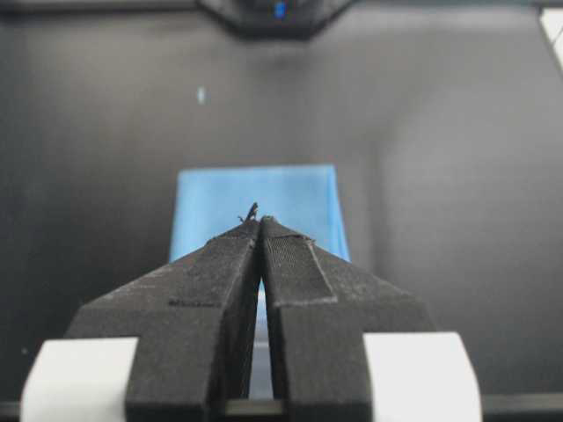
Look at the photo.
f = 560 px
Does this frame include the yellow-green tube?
No
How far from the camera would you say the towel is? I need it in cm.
52.9
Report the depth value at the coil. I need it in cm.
Not in frame
